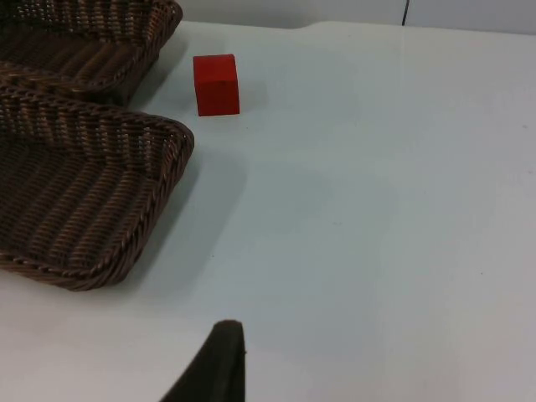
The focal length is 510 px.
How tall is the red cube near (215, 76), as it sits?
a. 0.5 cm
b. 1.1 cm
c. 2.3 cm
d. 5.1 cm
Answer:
d
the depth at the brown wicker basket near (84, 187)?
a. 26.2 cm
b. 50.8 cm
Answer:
b
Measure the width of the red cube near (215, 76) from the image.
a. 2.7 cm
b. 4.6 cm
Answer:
b
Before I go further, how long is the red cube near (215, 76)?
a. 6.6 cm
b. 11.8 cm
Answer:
a
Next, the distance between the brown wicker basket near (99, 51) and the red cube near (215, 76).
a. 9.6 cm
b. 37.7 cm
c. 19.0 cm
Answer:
c
